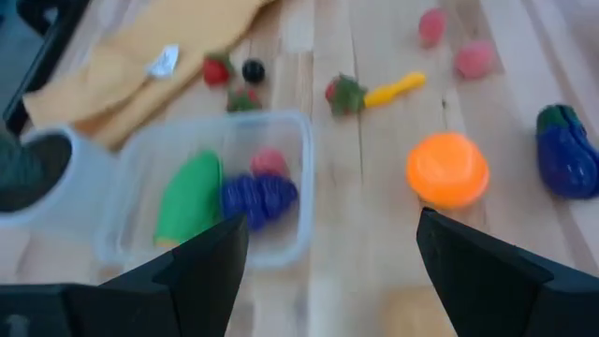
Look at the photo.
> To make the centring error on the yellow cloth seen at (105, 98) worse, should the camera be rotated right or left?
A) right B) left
A
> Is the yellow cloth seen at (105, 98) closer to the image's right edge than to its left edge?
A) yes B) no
B
